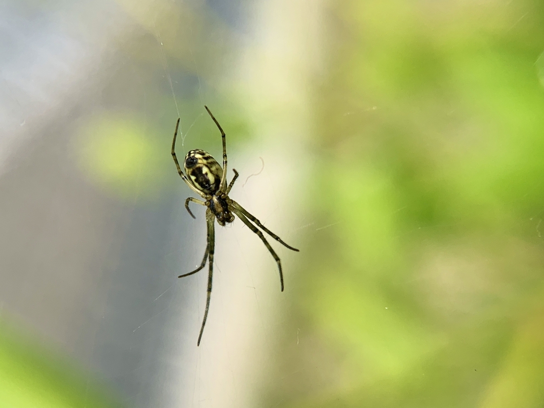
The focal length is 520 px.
<question>What's the physical length of the spider seen at (217,205)?</question>
<answer>1.8cm</answer>
<question>How far back from the lens is the spider seen at (217,205)?</question>
<answer>3.9cm</answer>
